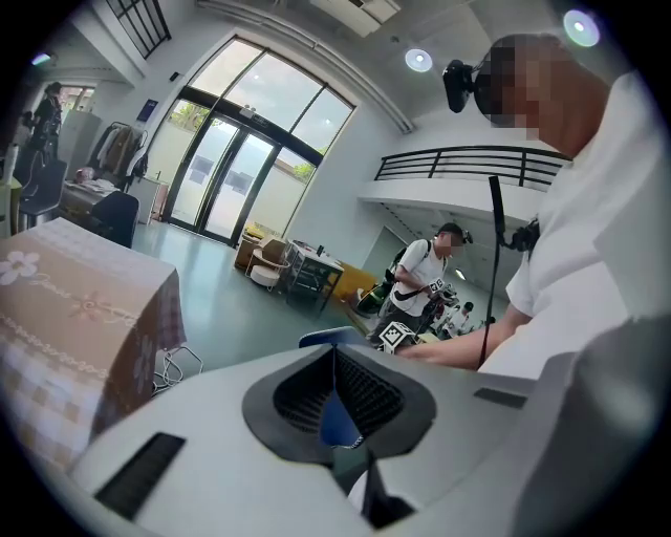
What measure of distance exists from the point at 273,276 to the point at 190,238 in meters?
1.924

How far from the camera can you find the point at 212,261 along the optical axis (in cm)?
216.2

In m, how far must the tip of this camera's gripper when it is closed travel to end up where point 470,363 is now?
0.413

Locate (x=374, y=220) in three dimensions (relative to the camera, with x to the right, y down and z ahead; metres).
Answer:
(1.107, -1.340, 4.225)

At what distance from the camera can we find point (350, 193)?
3659mm

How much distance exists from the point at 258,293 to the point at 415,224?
4253 mm

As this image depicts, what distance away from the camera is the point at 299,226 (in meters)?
3.477

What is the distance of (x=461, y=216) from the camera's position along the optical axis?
7.765 feet

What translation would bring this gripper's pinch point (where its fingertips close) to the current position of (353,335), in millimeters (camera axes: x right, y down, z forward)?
(71, 223, 519)

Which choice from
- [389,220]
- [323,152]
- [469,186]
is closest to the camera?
[469,186]

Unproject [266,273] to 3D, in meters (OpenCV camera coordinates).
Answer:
(-1.085, 0.068, 2.411)

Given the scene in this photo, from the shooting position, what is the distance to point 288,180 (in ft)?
10.576

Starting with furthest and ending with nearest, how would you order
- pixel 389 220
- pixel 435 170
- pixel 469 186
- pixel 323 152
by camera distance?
pixel 389 220
pixel 323 152
pixel 435 170
pixel 469 186

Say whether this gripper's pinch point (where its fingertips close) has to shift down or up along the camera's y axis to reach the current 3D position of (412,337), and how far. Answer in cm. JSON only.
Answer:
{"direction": "down", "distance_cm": 16.0}

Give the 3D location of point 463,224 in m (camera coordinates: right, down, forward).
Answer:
(2.544, -0.870, 2.564)

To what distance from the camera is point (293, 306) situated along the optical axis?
229.0cm

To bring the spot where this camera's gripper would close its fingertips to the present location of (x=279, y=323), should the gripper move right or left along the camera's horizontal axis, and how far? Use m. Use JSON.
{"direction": "left", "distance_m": 0.658}

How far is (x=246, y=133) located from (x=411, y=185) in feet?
11.310

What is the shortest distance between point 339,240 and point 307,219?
971 mm

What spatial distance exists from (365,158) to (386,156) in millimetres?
577

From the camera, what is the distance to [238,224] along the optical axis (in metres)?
3.063

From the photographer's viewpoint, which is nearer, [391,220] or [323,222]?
[323,222]

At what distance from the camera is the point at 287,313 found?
6.767 ft

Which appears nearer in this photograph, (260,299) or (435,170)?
(260,299)

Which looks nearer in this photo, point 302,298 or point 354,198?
point 302,298

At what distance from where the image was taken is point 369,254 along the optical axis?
458.8 centimetres

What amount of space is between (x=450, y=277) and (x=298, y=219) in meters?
5.398
